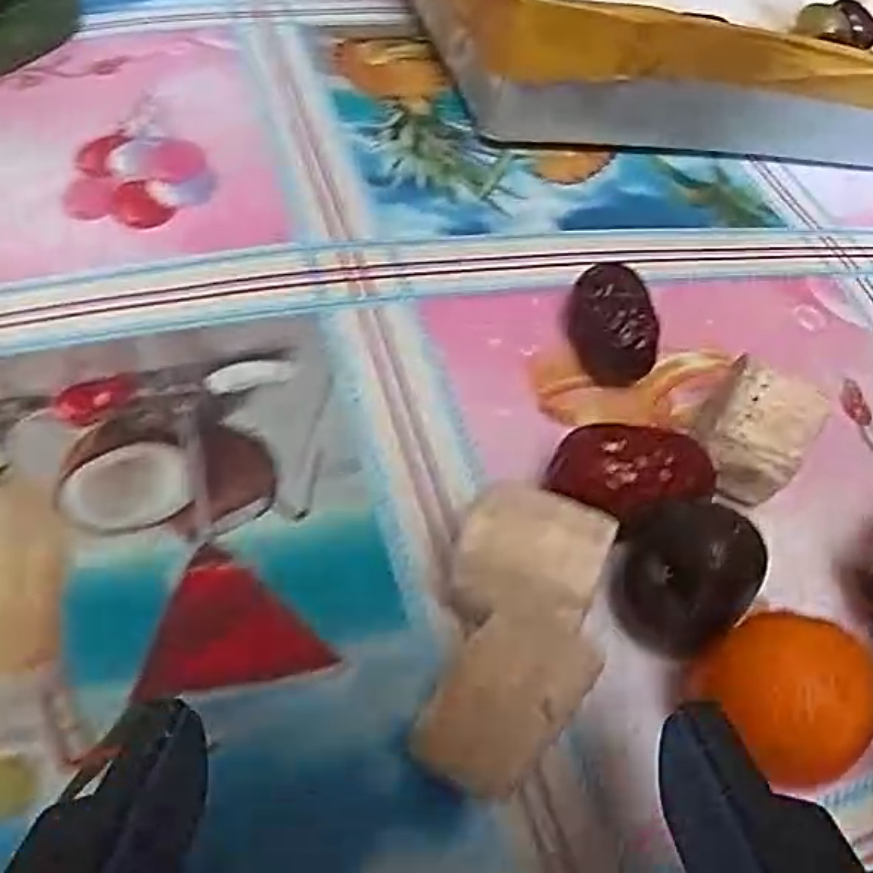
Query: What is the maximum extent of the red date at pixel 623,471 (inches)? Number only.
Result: 1.2
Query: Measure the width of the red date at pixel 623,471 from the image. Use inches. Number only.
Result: 0.7
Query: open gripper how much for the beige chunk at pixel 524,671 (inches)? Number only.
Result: 0.7
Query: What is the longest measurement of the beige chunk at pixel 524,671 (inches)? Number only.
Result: 1.2
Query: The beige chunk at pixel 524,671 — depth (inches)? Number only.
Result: 5.0
